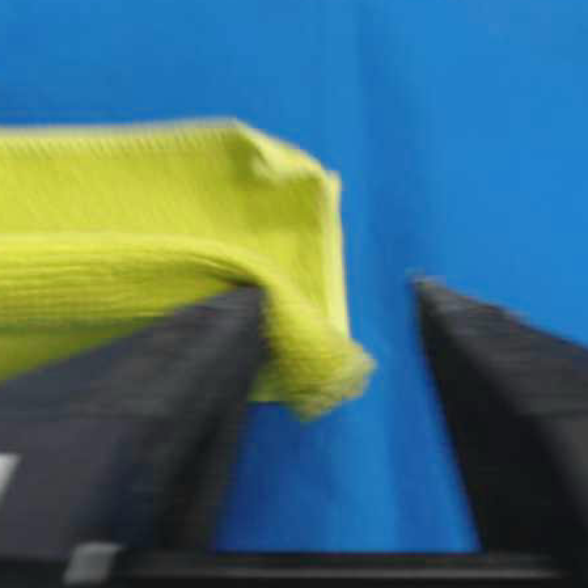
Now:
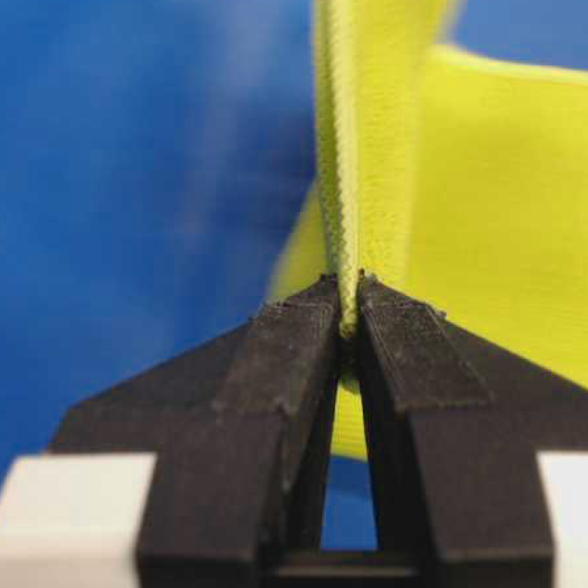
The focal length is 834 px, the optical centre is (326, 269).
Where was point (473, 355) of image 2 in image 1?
on the gripper
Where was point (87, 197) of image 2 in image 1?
out of view
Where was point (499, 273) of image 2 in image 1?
out of view
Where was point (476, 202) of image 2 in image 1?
out of view
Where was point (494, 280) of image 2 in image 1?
out of view
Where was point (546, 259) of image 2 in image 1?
out of view
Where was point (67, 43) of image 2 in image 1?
out of view
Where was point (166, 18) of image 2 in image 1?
out of view
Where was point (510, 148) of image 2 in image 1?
out of view
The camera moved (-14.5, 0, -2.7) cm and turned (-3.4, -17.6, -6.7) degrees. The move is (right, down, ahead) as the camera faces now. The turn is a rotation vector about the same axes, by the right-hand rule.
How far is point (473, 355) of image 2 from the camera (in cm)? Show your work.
In image 1: it moves with the camera, so can't triangulate
Estimated depth ≈ 10.1 cm
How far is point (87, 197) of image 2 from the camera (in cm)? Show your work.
In image 1: out of view, so can't triangulate
Estimated depth ≈ 29.9 cm
